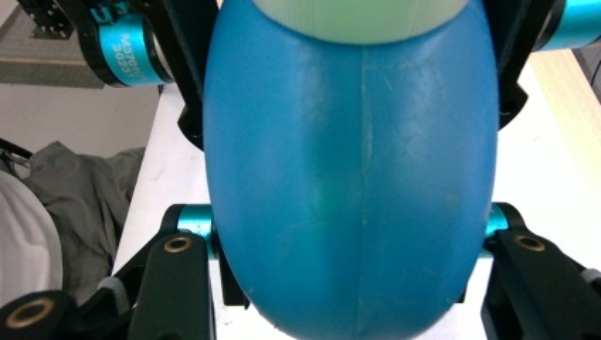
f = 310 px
point 570,155 camera distance:
38 cm
point 65,140 range from camera:
122 cm
more remote of point 165,315 and point 24,231:
point 24,231
farther from viewpoint point 176,173 vs point 38,34:
point 38,34
lens-to-point 36,121 distance:
127 cm
real distance point 65,140 to point 38,34:
71 cm
